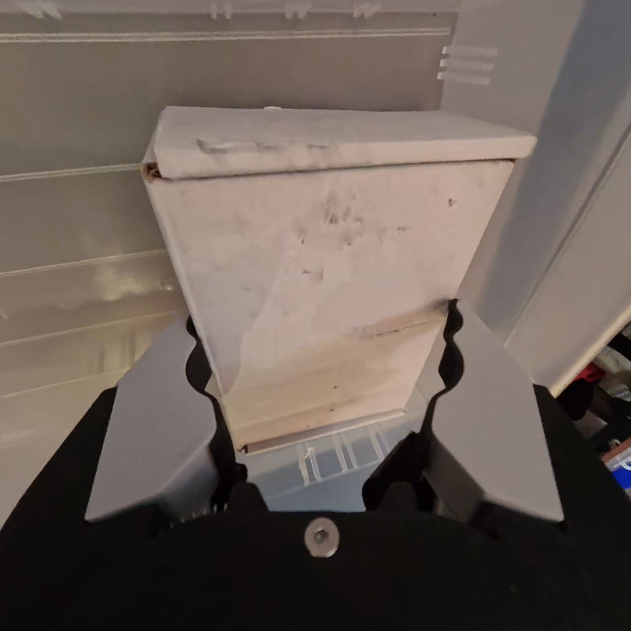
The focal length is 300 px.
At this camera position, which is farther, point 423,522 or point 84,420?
point 84,420

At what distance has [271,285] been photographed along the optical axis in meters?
0.102

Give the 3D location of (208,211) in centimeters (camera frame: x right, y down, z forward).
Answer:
(-2.8, -2.8, 8.3)

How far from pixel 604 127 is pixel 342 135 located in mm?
94

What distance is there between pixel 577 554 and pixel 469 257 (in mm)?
96

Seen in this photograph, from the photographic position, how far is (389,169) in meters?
0.089

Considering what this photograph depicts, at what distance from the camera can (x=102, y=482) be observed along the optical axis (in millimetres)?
61

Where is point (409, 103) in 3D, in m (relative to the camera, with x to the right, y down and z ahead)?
(0.040, -0.090, 0.131)

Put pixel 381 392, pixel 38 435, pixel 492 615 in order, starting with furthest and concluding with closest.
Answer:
pixel 38 435
pixel 381 392
pixel 492 615

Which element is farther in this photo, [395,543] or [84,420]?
[84,420]

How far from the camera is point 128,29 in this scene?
0.319 feet

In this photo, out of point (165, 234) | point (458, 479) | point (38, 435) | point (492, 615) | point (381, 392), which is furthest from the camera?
point (38, 435)

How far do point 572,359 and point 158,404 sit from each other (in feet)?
0.429

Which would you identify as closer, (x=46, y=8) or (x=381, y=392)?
(x=46, y=8)

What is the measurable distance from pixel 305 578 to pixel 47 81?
14.9cm

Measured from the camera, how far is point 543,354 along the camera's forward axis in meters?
0.111

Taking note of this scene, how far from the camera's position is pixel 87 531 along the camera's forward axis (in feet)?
0.175

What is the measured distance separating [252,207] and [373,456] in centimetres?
16.0

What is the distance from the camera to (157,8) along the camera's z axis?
96mm

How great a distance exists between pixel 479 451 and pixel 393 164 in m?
0.079

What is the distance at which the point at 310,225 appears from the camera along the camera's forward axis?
3.66 inches

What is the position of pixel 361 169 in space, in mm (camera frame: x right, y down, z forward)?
(13, -41, 87)

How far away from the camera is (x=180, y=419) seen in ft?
0.243
